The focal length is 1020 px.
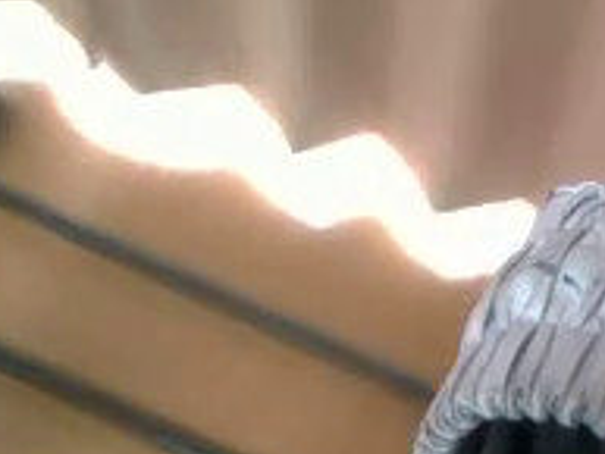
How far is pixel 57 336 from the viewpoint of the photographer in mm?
965

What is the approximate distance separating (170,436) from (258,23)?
0.406 meters

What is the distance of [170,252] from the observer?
101.9 centimetres

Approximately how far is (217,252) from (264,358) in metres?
0.126

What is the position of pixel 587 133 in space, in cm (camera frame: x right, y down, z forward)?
(27.2, -9.2, 96.0)

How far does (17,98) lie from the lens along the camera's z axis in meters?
1.133

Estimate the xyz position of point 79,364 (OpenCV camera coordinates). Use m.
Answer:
(-0.187, 0.123, 0.946)

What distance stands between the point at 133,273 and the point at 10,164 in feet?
0.574

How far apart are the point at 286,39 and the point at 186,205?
0.187 metres

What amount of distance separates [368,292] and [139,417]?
0.236m

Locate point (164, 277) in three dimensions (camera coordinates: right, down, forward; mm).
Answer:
(-121, 50, 1003)

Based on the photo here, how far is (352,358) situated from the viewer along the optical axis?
3.103ft

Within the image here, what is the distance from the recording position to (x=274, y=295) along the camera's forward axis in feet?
3.241

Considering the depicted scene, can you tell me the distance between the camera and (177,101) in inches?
44.46

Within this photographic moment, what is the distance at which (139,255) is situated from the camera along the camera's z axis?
1018mm

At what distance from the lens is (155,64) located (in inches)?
44.07

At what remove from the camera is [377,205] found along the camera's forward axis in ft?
3.451

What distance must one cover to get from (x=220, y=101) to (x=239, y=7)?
0.390 ft
